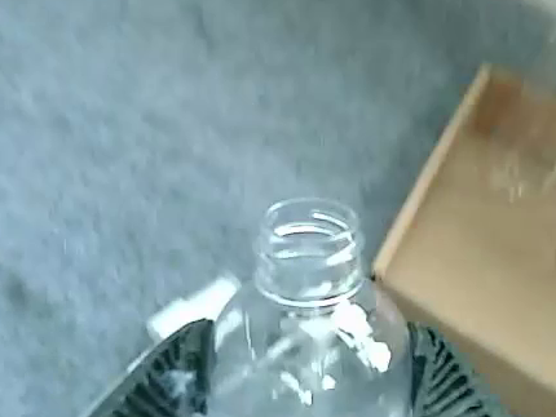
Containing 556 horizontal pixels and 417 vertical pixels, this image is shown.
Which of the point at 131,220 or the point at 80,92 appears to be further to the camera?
the point at 80,92

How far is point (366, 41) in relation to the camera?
382 mm

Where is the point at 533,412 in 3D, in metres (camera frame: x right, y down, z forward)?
(0.112, 0.090, 0.245)

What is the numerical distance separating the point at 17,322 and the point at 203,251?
0.283ft

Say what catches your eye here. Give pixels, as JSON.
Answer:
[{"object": "clear bottle", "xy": [308, 359]}]

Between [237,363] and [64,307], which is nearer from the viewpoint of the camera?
[237,363]

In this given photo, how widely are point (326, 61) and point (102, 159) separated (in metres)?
0.15

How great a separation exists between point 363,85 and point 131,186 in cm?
15.3

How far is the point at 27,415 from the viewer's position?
0.801 feet

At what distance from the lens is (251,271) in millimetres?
287

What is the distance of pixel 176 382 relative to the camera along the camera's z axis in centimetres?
10.4

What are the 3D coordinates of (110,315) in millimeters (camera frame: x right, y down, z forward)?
(-75, 49, 270)

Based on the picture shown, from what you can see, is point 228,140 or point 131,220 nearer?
point 131,220

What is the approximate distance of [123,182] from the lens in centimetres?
31.0

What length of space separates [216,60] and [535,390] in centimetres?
25.5

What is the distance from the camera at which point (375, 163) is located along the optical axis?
0.33 meters

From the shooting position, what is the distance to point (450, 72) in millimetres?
374

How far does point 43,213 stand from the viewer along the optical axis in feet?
0.97
